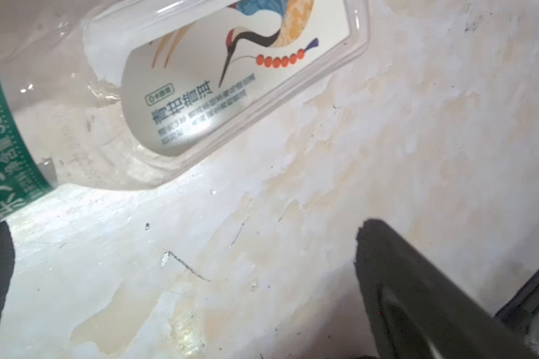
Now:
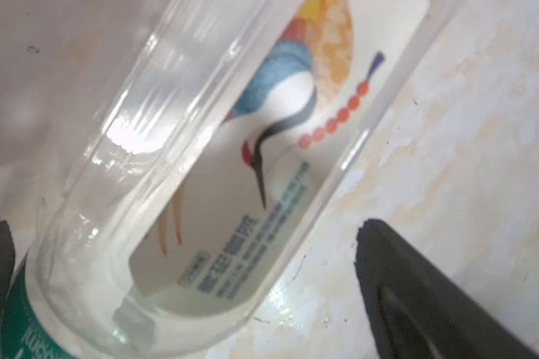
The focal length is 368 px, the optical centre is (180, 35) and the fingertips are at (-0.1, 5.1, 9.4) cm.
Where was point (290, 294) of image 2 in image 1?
[228, 257]
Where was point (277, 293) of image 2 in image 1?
[218, 252]
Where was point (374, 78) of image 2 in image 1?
[309, 52]
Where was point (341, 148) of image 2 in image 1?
[275, 82]
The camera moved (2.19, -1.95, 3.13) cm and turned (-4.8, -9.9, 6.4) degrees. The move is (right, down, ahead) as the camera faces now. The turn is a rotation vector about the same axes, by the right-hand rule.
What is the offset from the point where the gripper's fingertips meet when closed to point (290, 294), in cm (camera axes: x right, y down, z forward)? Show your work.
Match in image 1: (228, 257)
Lens distortion: small
Without the rotation = (228, 257) rotated by (4.8, 9.9, -6.4) degrees = (314, 215)
Shift in y = 215 − 294 = -79 px
Pixels from centre = 215 − 35 = 180 px
Depth = (focal length × move down − pixels from centre × move ahead) ÷ shift = (368 × (-1.95) − 180 × 3.13) ÷ (-79) = (-717.6 − 563.4) ÷ (-79) = -1281 ÷ (-79) = 16.2 cm
Right of the camera ≈ 4.8 cm
Down from the camera ≈ 10.7 cm
From the fingertips = (right, down, depth) − fingertips = (4.8, 10.7, 16.2) − (-0.1, 5.1, 9.4) = (4.9, 5.6, 6.8) cm
Would the fingertips close on that exact spot? no
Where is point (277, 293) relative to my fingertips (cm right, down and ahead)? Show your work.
Match in image 1: (218, 252)
Lens distortion: small
Without the rotation = (218, 252) rotated by (4.8, 9.9, -6.4) degrees = (303, 211)
Shift in y = 211 − 293 = -82 px
Pixels from centre = 211 − 35 = 176 px
Depth = (focal length × move down − pixels from centre × move ahead) ÷ shift = (368 × (-1.95) − 176 × 3.13) ÷ (-82) = (-717.6 − 550.88) ÷ (-82) = -1268.48 ÷ (-82) = 15.5 cm
Right of the camera ≈ 4.1 cm
Down from the camera ≈ 10.2 cm
From the fingertips = (right, down, depth) − fingertips = (4.1, 10.2, 15.5) − (-0.1, 5.1, 9.4) = (4.2, 5.1, 6.1) cm
Would the fingertips close on that exact spot? no
